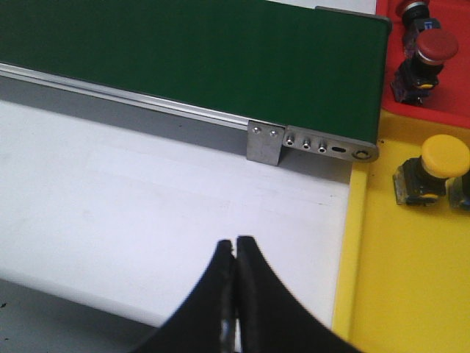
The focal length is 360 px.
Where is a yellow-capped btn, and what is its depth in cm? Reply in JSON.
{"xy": [430, 170], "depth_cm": 29.1}
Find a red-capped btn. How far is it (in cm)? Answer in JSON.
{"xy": [427, 60], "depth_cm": 34.8}
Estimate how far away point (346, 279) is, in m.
0.298
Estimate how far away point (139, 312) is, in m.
0.310
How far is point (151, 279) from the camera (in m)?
0.323
